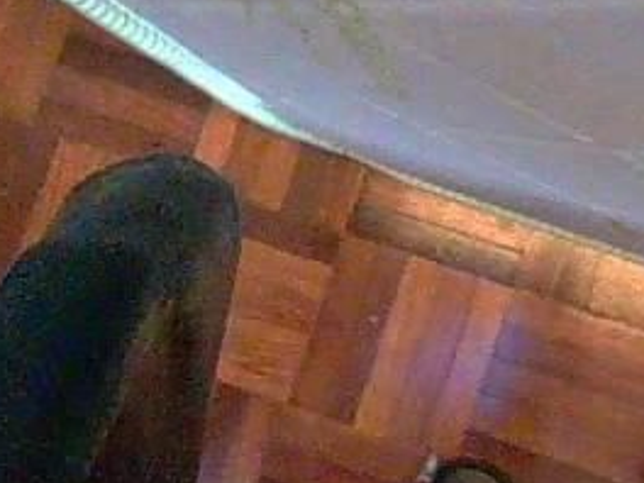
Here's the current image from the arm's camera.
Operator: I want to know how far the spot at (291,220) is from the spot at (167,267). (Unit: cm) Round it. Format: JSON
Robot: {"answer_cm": 65}
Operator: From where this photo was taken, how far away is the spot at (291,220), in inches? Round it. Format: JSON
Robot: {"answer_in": 29}
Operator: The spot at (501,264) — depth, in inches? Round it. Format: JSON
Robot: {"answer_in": 27}
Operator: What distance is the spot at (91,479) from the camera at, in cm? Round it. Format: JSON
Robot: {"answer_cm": 7}
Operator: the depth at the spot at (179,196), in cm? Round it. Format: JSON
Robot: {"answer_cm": 9}
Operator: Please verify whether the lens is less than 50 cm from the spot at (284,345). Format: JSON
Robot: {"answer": false}
